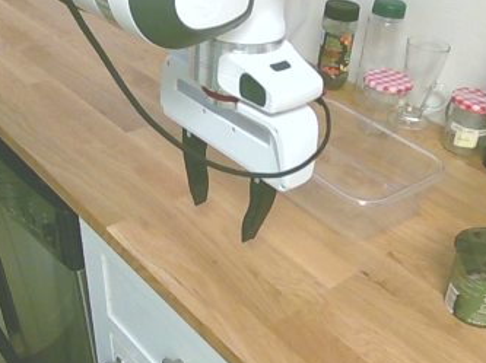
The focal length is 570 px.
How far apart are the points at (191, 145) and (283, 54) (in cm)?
16.1
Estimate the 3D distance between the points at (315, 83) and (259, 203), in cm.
13.8
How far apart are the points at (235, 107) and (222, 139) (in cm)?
4.4
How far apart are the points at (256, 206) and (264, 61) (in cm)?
14.9
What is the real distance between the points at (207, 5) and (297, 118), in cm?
13.2
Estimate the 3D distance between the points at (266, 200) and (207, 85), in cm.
13.5
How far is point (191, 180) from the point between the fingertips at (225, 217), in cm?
5.8
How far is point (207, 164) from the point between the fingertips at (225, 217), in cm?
6.4
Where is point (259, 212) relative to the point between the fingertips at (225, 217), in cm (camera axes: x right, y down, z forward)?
3.9, -0.5, -5.6
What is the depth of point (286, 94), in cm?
48.6
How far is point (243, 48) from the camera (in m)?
0.492
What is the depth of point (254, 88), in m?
0.491
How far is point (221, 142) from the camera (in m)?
0.576
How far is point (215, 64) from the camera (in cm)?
50.3
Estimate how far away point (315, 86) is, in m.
0.509
